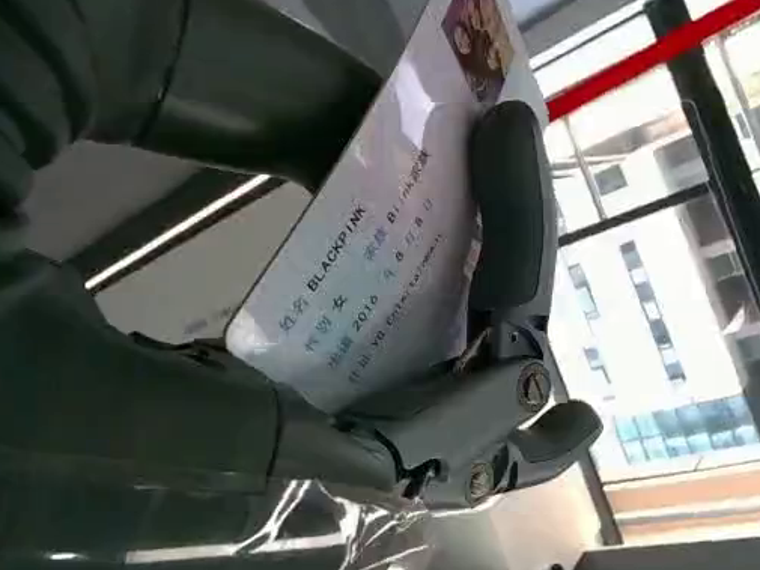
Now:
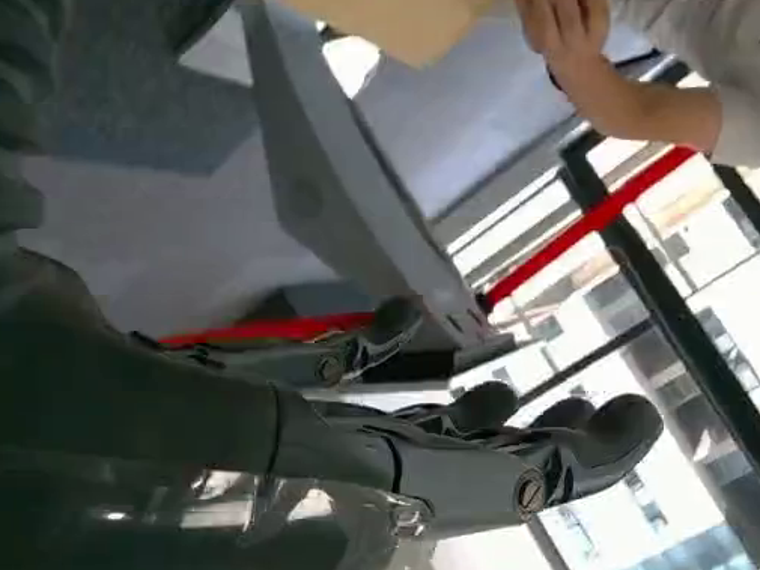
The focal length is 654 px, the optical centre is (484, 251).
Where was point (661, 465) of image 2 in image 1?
[692, 330]
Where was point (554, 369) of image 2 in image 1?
[602, 215]
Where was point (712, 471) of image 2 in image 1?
[741, 346]
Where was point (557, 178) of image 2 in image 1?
[643, 12]
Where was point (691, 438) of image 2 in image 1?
[727, 312]
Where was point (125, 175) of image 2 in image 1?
out of view
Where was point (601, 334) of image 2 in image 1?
[663, 192]
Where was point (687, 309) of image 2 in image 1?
[751, 182]
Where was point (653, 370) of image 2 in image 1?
[706, 240]
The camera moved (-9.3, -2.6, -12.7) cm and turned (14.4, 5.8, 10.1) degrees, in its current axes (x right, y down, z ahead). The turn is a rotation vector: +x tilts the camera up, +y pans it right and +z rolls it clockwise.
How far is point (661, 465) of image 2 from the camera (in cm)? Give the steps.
Match in image 1: (692, 330)
Lens distortion: small
With the camera's turn undone = (692, 330) rotated by (-14.4, -5.8, -10.1) degrees = (656, 466)
Disparity in x = 656 − 661 = -5 px, too small to triangulate
Estimated depth ≈ 370.4 cm
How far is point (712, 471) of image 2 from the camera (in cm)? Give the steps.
Match in image 1: (741, 346)
Lens distortion: small
With the camera's turn undone = (741, 346) rotated by (-14.4, -5.8, -10.1) degrees = (708, 473)
Disparity in x = 708 − 712 = -4 px, too small to triangulate
Estimated depth ≈ 359.1 cm
